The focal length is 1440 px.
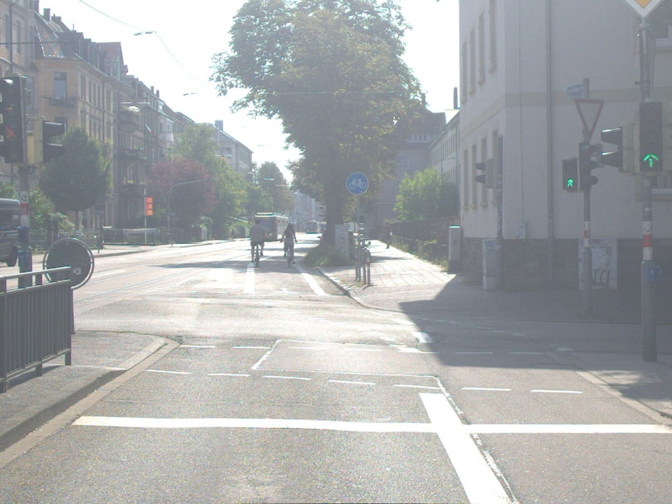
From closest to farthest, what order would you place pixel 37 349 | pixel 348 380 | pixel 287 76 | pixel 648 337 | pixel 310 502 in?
1. pixel 310 502
2. pixel 37 349
3. pixel 348 380
4. pixel 648 337
5. pixel 287 76

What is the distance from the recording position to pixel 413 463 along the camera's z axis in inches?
380

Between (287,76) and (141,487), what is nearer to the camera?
(141,487)

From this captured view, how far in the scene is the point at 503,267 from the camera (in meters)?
30.9

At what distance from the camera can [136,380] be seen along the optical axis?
1456 cm

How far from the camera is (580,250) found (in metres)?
29.9

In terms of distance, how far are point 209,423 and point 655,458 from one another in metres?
3.52

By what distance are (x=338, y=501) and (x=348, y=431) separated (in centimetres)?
277

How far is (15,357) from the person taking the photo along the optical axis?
468 inches

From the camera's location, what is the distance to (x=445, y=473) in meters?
9.27

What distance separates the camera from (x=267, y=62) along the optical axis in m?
67.0

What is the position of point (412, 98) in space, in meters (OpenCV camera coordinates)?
(3.57, -7.07, 66.77)

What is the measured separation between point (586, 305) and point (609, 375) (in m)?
11.5

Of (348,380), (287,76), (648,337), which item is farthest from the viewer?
(287,76)

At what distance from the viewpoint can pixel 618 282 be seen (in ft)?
96.0

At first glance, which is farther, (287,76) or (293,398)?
(287,76)

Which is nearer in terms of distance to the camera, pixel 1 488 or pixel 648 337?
pixel 1 488

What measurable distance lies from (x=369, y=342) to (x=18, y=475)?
1089 cm

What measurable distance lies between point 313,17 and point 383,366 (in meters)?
50.9

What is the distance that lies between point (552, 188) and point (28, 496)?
23.0 meters

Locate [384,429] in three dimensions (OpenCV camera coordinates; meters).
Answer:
(0.38, 1.39, 11.28)

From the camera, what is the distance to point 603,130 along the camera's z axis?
994 inches

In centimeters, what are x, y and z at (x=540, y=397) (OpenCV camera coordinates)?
(194, 138, 1367)
